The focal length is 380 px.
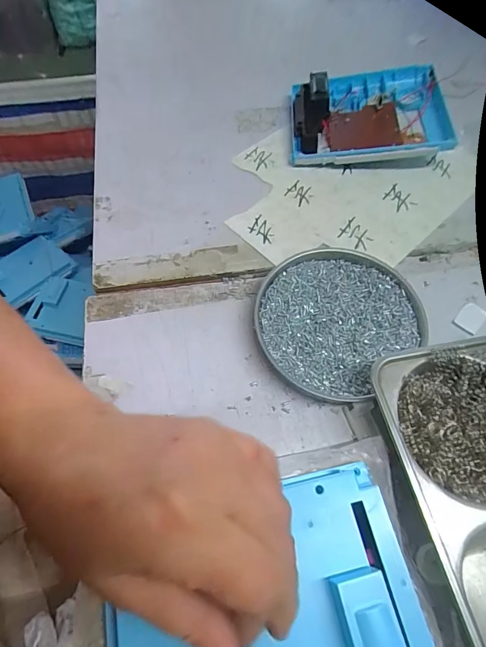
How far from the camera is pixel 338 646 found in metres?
0.18

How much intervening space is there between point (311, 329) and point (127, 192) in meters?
0.24

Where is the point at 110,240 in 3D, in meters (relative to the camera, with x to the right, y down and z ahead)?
(-0.127, -0.079, 0.362)

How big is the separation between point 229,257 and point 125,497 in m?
0.25

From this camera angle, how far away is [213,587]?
128mm

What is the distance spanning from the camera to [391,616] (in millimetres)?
180

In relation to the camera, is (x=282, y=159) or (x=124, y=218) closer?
(x=124, y=218)

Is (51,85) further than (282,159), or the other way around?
(51,85)

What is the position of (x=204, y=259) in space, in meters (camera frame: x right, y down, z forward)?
(-0.036, -0.060, 0.352)

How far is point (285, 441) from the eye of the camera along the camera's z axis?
0.29 metres

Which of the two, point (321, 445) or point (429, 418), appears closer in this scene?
point (429, 418)

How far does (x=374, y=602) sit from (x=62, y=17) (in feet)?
6.78

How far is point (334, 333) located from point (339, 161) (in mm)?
206

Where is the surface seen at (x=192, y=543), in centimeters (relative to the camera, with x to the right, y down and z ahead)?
(-1.7, 7.4, 12.6)

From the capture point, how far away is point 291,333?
31.8cm

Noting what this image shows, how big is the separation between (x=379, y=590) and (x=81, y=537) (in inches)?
5.59

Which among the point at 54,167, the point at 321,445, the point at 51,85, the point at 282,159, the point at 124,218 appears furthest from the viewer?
the point at 54,167

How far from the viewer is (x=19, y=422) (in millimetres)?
169

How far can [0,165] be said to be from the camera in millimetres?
1038

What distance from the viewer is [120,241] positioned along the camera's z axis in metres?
0.36

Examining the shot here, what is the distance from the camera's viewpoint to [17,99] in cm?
92.2

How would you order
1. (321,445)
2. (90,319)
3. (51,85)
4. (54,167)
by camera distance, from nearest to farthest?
(321,445) < (90,319) < (51,85) < (54,167)

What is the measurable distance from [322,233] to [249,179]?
104mm
